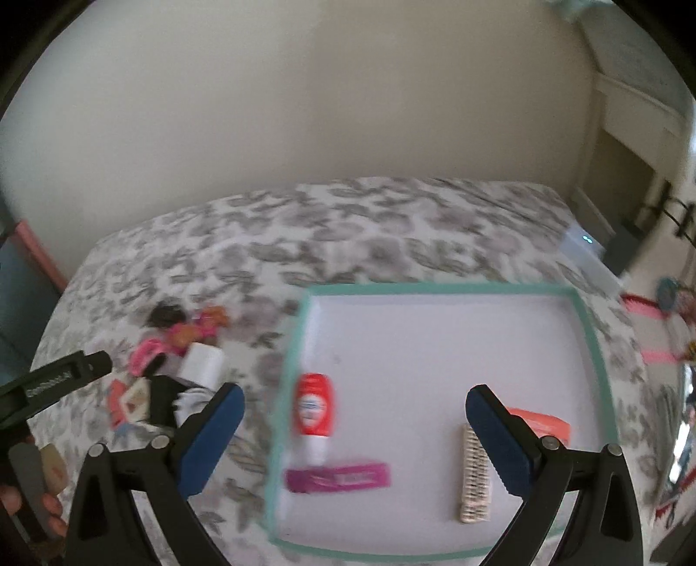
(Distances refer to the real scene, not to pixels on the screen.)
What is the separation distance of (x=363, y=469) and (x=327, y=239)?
27.6cm

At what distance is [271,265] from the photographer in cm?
33.4

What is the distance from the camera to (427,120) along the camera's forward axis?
0.374m

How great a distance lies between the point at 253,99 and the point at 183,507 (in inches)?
21.81

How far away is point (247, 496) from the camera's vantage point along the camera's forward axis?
0.178 metres

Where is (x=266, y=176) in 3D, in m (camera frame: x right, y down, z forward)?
(-0.178, -0.264, 0.480)

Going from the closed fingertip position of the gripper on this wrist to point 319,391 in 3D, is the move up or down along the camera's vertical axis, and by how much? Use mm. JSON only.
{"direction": "down", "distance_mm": 33}

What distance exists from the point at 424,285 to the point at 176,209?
0.630m

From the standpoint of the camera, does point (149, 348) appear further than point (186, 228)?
No

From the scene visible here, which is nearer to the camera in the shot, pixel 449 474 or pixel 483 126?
pixel 449 474

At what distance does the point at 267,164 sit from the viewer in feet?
1.510

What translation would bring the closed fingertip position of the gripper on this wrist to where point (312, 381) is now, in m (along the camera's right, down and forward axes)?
(-0.035, 0.025, 0.085)

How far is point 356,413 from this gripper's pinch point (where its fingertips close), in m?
0.100

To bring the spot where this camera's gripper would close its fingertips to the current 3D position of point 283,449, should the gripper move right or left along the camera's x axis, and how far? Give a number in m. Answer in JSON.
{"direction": "left", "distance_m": 0.056}

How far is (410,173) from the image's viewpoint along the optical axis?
1.483 ft

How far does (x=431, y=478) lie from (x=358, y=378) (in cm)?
10.9

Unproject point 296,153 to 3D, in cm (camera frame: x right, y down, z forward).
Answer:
(-10.9, -29.1, 44.3)

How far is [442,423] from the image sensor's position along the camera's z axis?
0.197 metres

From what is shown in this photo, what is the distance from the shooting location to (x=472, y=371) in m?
0.219

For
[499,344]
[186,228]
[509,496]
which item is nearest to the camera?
[509,496]

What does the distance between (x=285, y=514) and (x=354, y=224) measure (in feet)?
1.148

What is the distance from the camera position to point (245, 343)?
272mm

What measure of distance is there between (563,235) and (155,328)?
24.55 inches

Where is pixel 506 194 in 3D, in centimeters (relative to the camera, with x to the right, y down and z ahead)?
(26.2, -19.1, 37.5)

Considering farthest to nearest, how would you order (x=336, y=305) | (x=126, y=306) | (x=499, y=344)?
(x=126, y=306), (x=336, y=305), (x=499, y=344)

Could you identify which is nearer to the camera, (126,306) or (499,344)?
(499,344)

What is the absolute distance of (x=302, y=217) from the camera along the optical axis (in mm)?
391
